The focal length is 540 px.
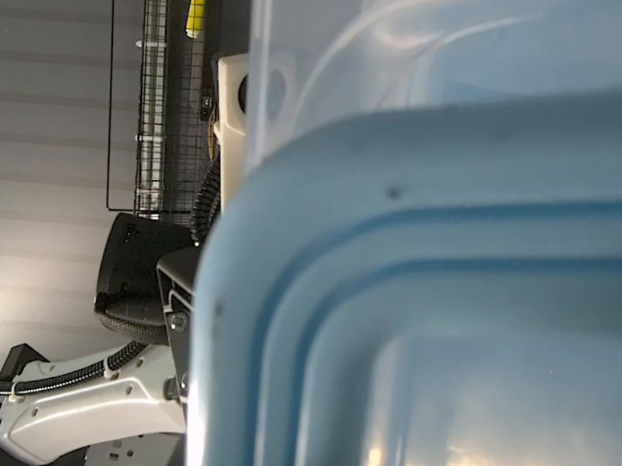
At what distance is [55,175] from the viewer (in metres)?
0.770

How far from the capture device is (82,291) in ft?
2.703

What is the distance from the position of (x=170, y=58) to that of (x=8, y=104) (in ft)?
0.838

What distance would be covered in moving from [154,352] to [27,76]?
1.761ft

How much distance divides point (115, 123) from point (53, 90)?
3.96 inches

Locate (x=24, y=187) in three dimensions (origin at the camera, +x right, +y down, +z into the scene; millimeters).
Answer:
(-433, -66, 775)

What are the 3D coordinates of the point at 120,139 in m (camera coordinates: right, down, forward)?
(-0.279, -0.129, 0.754)

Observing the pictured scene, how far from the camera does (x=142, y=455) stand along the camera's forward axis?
0.503 metres

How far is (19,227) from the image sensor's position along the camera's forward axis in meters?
0.794

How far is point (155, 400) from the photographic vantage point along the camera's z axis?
0.382 m

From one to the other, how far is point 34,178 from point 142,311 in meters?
0.582

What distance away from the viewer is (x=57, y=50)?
716 millimetres

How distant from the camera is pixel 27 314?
0.836m

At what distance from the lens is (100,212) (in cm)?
78.7
